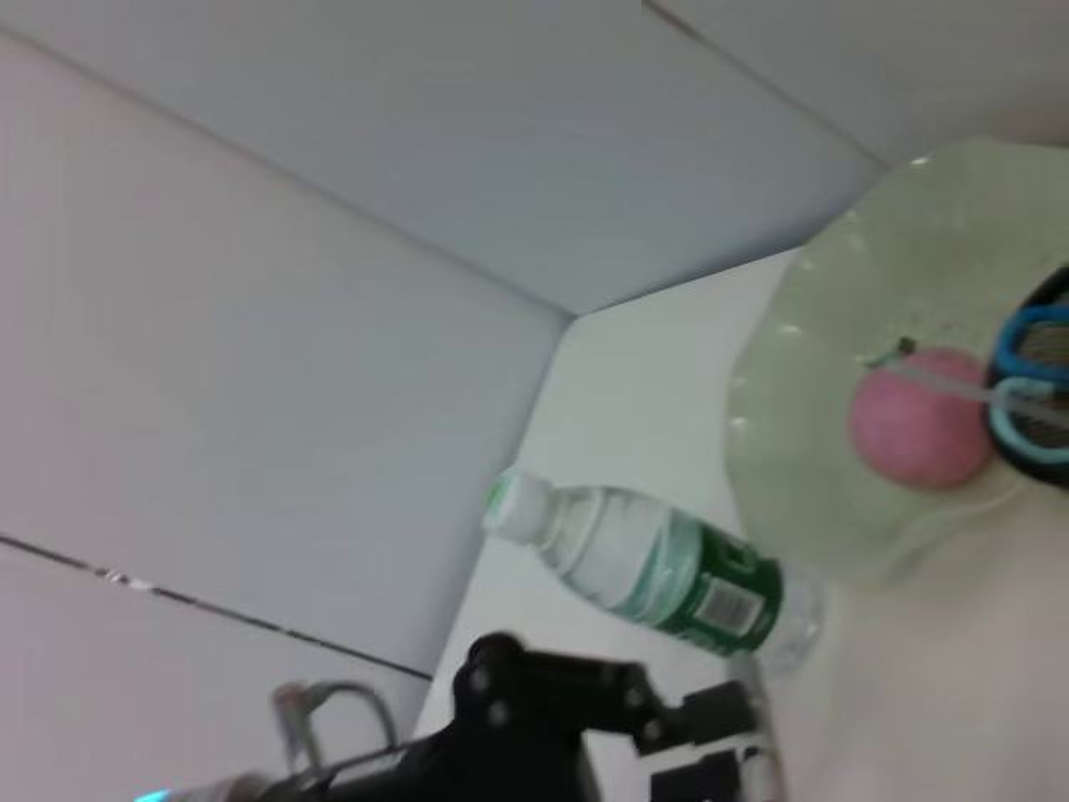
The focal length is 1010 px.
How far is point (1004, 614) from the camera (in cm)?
42.0
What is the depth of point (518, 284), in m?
0.918
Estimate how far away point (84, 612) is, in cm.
78.5
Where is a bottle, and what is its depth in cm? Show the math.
Pixel: (640, 558)
Edges: (628, 619), (677, 511)
Size in pixels = sqrt((677 - 628)^2 + (619 - 511)^2) = 119 px
Real size ≈ 5.6 cm
Depth = focal length * real size / size in pixels = 1010 * 5.6 / 119 = 47.5 cm
